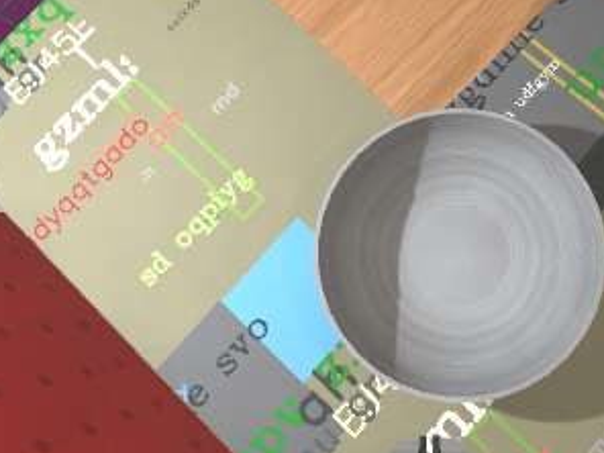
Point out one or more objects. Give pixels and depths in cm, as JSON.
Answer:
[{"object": "bowl", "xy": [460, 256], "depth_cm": 40.4}]

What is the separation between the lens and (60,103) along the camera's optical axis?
497 mm

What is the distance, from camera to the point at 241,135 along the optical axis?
458mm

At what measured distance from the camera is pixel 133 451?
508mm

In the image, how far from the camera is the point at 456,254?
405 millimetres

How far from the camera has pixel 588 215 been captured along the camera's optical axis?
1.125ft

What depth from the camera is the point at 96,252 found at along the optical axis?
477mm

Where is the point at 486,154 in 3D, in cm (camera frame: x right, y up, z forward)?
(12.1, 4.7, 38.7)

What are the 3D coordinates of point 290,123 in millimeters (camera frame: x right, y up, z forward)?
(-6, 75, 449)

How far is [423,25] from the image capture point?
429 millimetres

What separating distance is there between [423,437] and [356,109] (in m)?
0.353

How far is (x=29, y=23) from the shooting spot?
0.512m
